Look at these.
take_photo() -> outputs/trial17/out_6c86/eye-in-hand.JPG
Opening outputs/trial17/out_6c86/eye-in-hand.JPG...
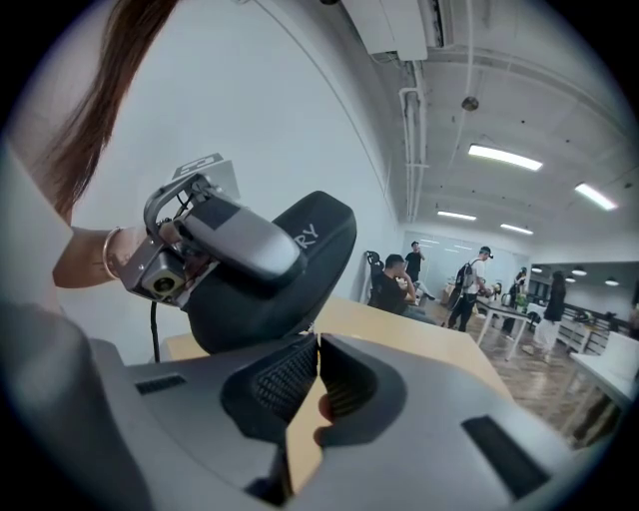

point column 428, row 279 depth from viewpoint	150.9 in
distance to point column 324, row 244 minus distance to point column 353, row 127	-34.4 in
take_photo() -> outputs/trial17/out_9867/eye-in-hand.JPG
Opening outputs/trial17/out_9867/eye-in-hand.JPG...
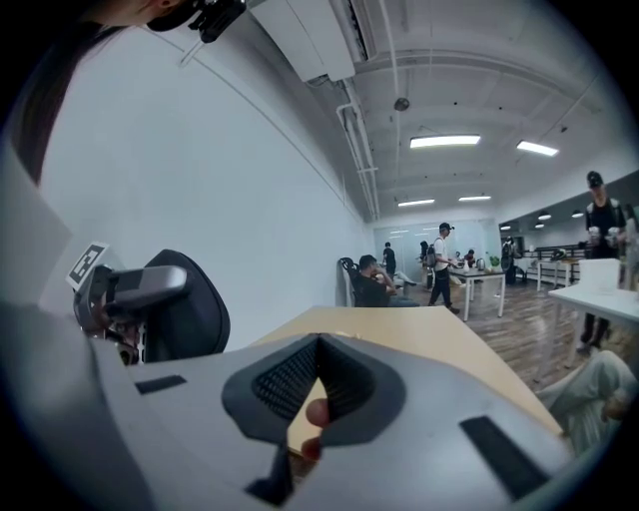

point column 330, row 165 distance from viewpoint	78.4 in
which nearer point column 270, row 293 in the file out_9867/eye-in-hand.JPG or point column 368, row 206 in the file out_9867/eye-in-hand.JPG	point column 270, row 293 in the file out_9867/eye-in-hand.JPG
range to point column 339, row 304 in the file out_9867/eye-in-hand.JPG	74.7 in
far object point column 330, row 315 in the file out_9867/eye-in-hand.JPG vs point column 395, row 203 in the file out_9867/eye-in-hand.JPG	point column 395, row 203 in the file out_9867/eye-in-hand.JPG
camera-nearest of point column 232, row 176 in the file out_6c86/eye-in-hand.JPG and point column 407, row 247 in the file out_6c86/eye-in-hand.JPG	point column 232, row 176 in the file out_6c86/eye-in-hand.JPG
